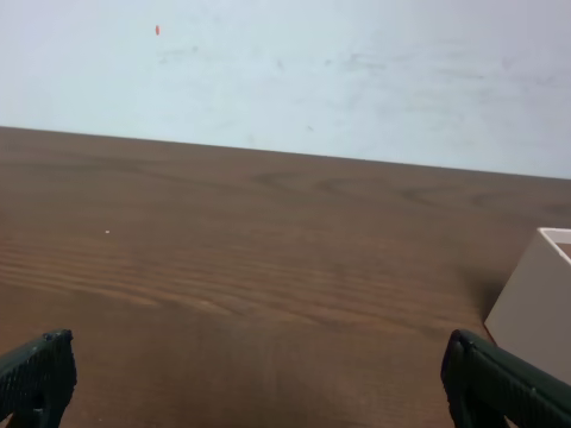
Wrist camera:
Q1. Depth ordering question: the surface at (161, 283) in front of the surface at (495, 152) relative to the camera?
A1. Yes

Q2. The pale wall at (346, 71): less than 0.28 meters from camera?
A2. No

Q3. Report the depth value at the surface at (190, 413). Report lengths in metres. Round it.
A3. 0.25

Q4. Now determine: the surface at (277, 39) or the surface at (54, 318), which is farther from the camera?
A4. surface at (277, 39)

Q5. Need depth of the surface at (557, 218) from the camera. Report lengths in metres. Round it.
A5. 0.53

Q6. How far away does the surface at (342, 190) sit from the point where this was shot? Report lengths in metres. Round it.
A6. 0.53

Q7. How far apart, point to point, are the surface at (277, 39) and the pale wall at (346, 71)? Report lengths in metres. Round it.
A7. 0.10

